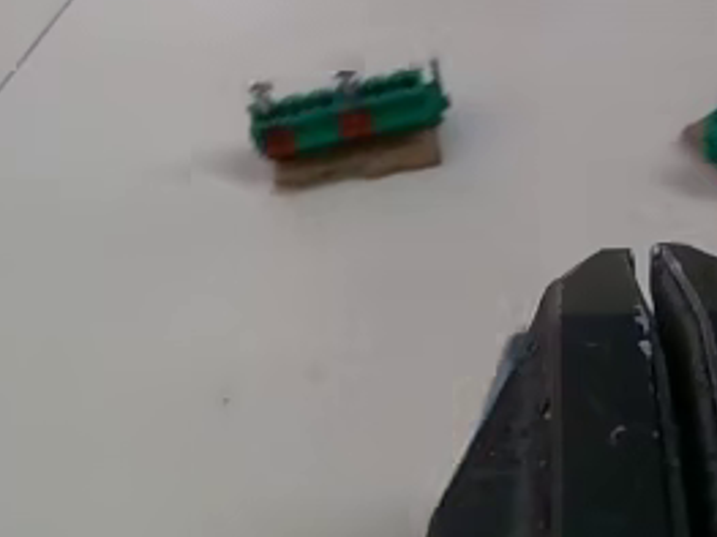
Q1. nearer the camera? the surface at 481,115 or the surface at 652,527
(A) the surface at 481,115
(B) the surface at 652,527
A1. (B) the surface at 652,527

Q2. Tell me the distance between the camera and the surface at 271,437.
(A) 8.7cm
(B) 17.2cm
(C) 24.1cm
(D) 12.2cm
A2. (C) 24.1cm

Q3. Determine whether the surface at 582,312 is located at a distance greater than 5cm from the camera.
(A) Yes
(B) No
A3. (A) Yes

